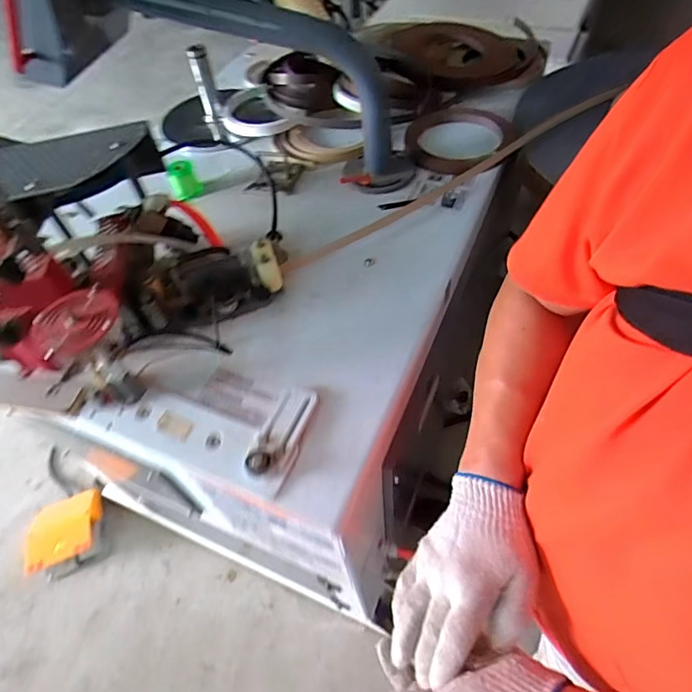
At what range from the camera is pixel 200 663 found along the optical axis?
125.7 cm

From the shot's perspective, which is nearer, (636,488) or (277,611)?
(636,488)

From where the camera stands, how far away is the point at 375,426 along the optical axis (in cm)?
71.9

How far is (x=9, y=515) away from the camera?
5.089 ft

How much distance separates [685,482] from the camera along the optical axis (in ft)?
0.808

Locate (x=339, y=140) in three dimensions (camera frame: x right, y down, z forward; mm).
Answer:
(-15, -483, 1135)

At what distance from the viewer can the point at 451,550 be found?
1.384 feet

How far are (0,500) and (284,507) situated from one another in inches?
57.83

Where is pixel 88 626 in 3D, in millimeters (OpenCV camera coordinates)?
(-709, 774, 1329)

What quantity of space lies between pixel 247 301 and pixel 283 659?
38.98 inches

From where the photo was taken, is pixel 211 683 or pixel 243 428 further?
pixel 211 683

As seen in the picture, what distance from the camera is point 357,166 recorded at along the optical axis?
3.504ft

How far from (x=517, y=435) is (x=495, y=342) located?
9.4 cm

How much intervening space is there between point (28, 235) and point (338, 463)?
21.30 inches

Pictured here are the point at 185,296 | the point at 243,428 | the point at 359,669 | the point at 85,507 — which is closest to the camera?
the point at 243,428

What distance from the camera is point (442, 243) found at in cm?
92.5

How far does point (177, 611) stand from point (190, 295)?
1004 mm

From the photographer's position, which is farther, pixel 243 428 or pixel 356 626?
pixel 356 626

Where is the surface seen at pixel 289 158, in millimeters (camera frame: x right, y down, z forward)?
(-130, -432, 1110)

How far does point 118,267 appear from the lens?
30.59 inches

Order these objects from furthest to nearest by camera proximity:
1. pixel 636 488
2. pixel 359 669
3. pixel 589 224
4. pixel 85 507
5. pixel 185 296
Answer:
pixel 85 507 > pixel 359 669 > pixel 185 296 > pixel 589 224 > pixel 636 488

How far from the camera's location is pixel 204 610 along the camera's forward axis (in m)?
1.336

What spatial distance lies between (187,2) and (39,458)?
1533mm
